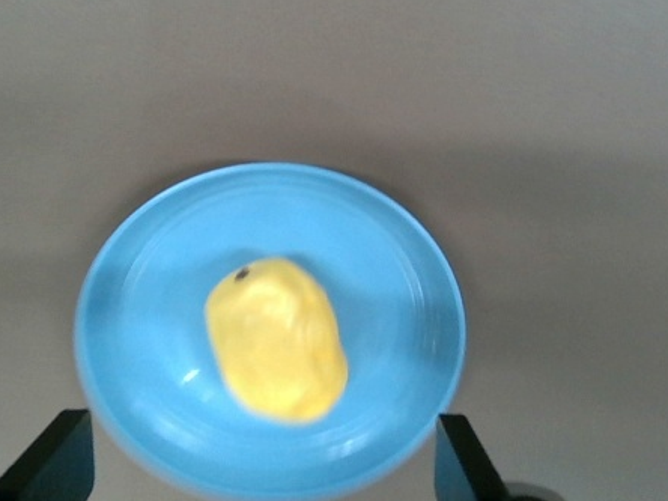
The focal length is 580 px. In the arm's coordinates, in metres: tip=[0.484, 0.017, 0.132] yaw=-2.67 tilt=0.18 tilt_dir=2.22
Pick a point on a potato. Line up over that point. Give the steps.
Potato: pixel (274, 337)
Going straight down, the gripper lands at: (273, 281)
Gap right in the image ≈ 0.000 m
Gap up in the image ≈ -0.025 m
Image right, in the arm's axes = (cos(yaw), sin(yaw)) = (cos(-2.67), sin(-2.67)) = (-0.891, -0.454)
Image up, in the arm's axes = (-sin(yaw), cos(yaw)) = (0.454, -0.891)
Move = gap right × image right + gap up × image up = 0.000 × (-0.891, -0.454) + (-0.025) × (0.454, -0.891) = (-0.011, 0.022) m
Target = tip + move = (0.484, 0.017) + (-0.011, 0.022) = (0.473, 0.039) m
Distance to move = √((-0.011)² + 0.022²) = 0.025 m
Lined up to begin with (within 0.02 m)? 0.025 ≥ 0.02, so no
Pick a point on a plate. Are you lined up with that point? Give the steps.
Plate: pixel (139, 303)
Going straight down, the gripper lands at: (273, 281)
Gap right in the image ≈ -0.070 m
Gap up in the image ≈ -0.025 m
Image right, in the arm's axes = (cos(yaw), sin(yaw)) = (cos(-2.67), sin(-2.67)) = (-0.891, -0.454)
Image up, in the arm's axes = (-sin(yaw), cos(yaw)) = (0.454, -0.891)
Move = gap right × image right + gap up × image up = -0.070 × (-0.891, -0.454) + (-0.025) × (0.454, -0.891) = (0.051, 0.054) m
Target = tip + move = (0.484, 0.017) + (0.051, 0.054) = (0.535, 0.071) m
Distance to move = √(0.051² + 0.054²) = 0.074 m
Lined up (within 0.02 m)? 0.074 ≥ 0.02, so no
